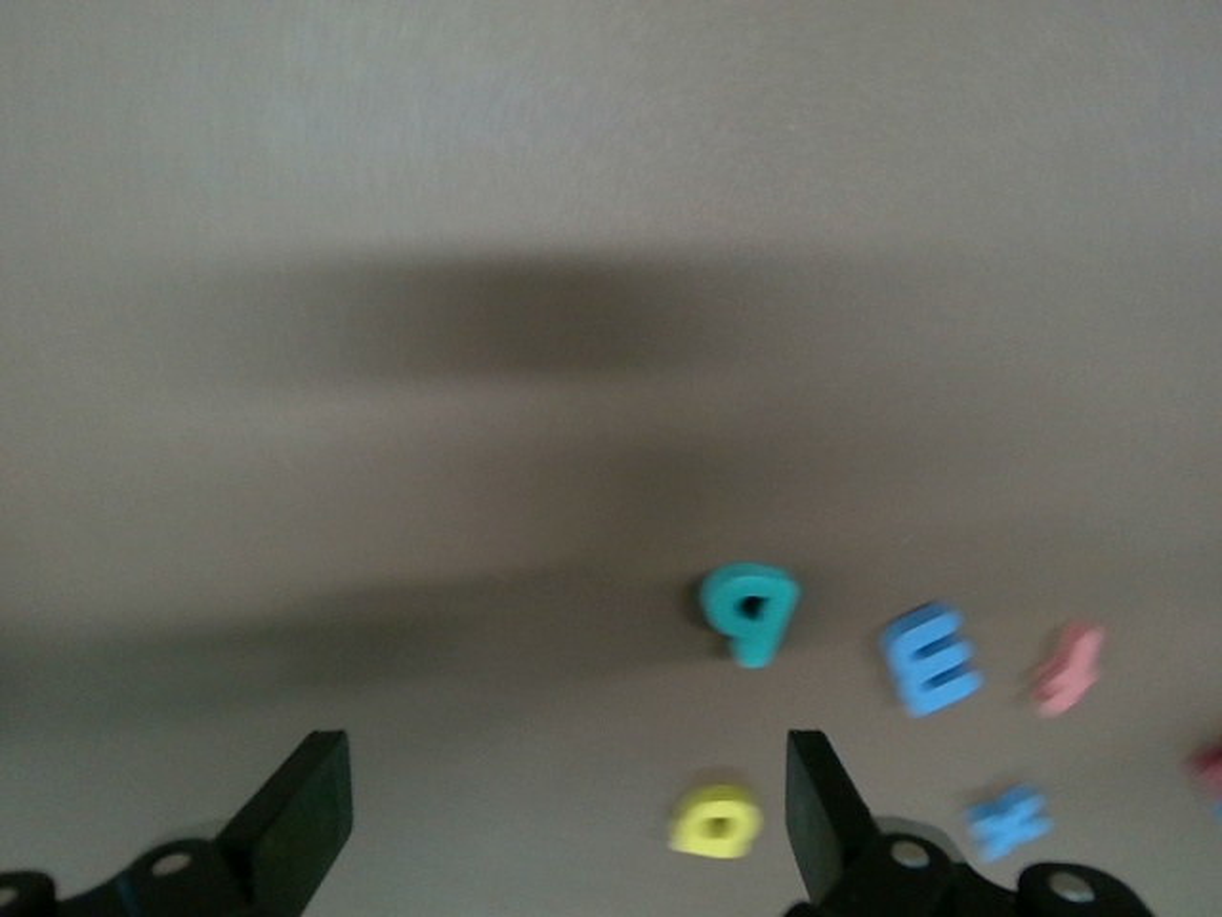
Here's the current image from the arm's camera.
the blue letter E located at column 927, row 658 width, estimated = 0.028m.
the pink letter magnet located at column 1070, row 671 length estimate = 0.036m.
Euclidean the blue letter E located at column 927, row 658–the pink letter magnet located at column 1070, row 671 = 0.055m.
